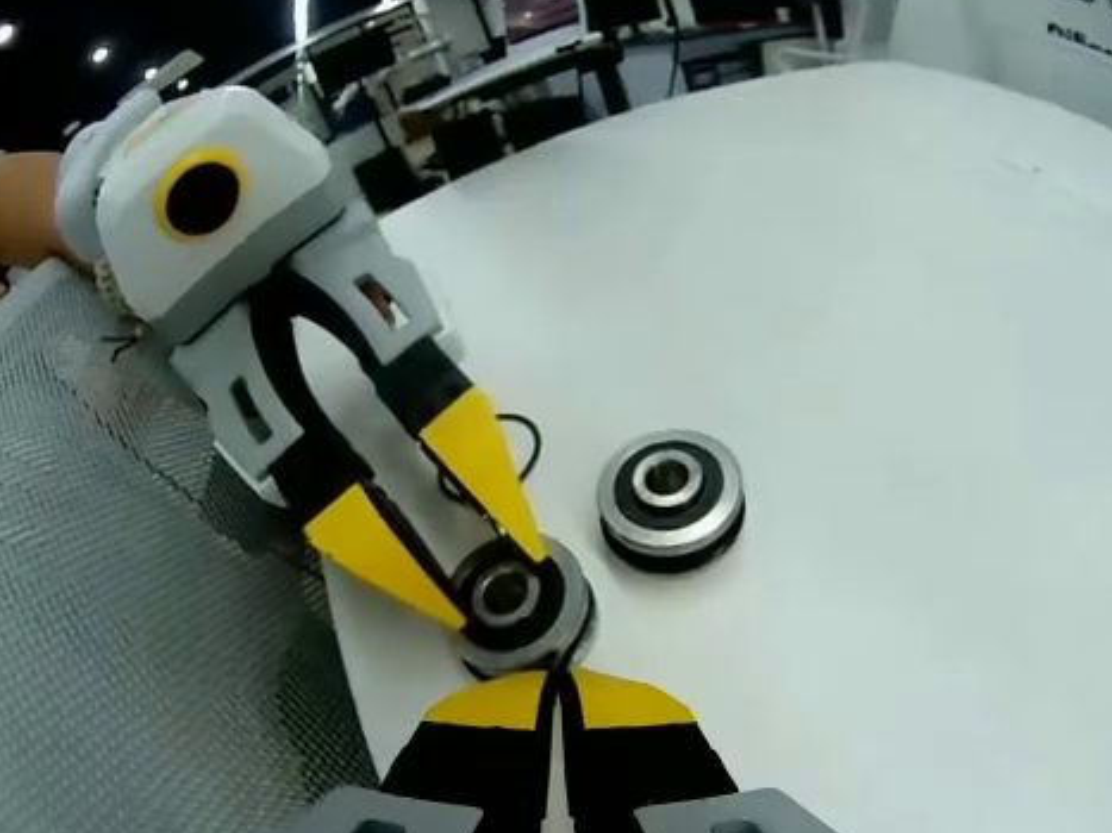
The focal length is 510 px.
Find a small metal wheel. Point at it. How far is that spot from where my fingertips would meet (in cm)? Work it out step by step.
Where the fingertips would meet: pixel (574, 649), depth ≈ 12.5 cm
Small metal wheel: pixel (672, 489), depth ≈ 14.0 cm
Ahead = object depth - fingertip depth = 14.0 - 12.5 = 1.5 cm
Right of the fingertips ≈ 2.8 cm
Down from the fingertips ≈ -4.2 cm
Total distance = sqrt(ahead^2 + right^2 + down^2) = sqrt(1.5^2 + 2.8^2 + (-4.2)^2) = 5.3 cm
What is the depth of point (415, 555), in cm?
12.3
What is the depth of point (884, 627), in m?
0.11
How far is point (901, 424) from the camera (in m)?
0.15
